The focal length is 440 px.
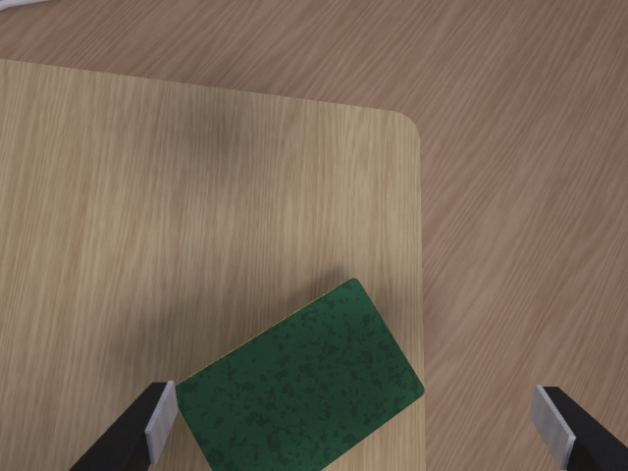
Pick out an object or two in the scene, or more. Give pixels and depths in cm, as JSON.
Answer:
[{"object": "sponge", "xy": [300, 388], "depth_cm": 20.0}]

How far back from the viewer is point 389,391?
20.7 cm

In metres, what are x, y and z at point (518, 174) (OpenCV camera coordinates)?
(0.134, -0.040, 0.290)

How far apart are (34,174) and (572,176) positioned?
327mm

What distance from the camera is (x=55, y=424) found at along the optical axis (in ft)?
0.69

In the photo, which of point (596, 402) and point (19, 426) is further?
point (596, 402)

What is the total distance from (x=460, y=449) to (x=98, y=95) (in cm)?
28.1

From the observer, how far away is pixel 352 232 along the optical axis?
0.846 ft

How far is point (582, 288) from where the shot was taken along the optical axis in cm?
27.9

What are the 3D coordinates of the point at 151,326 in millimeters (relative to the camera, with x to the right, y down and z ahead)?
(-83, 46, 227)

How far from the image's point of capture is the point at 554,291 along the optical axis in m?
0.28

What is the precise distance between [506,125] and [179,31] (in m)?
0.22

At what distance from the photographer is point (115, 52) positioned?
0.26 m

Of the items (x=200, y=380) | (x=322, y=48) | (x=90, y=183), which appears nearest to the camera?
(x=200, y=380)

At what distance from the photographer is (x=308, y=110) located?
271mm

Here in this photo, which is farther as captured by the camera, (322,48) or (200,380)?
(322,48)

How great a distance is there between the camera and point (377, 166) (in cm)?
27.0

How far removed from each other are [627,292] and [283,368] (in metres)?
0.23
